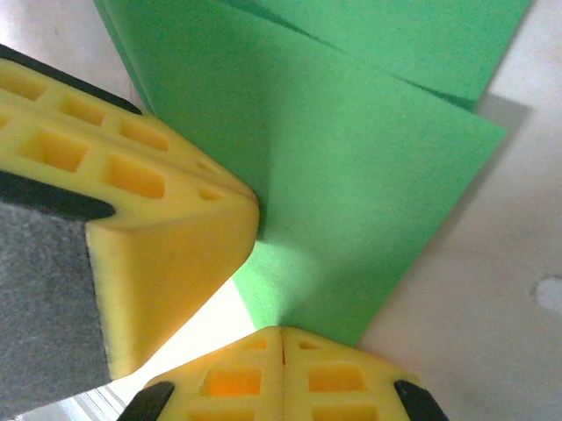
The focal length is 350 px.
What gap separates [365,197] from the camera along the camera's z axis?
0.207 feet

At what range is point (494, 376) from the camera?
62mm

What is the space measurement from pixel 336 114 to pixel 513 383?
5.7cm

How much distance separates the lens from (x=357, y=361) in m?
0.071

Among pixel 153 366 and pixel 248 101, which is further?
pixel 153 366

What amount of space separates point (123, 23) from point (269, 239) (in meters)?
0.062

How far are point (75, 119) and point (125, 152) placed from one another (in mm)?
11

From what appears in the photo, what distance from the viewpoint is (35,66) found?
0.072 m

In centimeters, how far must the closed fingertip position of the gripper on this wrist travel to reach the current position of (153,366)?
9.5

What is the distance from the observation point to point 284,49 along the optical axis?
0.199 ft

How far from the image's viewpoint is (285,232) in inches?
3.04

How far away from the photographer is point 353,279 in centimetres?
7.1

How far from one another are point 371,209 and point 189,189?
0.111ft

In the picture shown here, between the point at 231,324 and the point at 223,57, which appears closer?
the point at 223,57

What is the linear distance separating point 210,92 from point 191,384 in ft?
0.191

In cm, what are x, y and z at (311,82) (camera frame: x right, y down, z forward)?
(0.5, -2.3, 6.0)

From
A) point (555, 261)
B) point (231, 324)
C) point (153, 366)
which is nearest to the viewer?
point (555, 261)

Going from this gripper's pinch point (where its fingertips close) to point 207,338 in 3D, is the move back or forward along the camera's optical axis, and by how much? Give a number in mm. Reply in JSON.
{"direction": "forward", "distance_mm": 25}

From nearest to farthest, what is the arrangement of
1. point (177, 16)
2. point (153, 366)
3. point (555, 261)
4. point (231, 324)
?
point (555, 261) < point (177, 16) < point (231, 324) < point (153, 366)

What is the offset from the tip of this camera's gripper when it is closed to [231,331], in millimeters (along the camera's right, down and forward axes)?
(-16, 1, 14)

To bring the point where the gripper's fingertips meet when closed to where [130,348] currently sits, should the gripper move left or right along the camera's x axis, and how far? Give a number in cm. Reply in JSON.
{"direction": "left", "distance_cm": 2.6}

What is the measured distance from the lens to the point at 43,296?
0.153 feet

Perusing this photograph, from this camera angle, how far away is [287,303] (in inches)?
3.38

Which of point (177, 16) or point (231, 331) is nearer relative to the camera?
point (177, 16)

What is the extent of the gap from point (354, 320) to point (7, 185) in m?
0.065

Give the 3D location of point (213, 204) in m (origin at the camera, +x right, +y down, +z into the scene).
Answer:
(-0.013, -0.002, 0.065)

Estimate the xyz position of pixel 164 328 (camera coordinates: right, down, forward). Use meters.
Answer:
(-0.021, 0.021, 0.063)
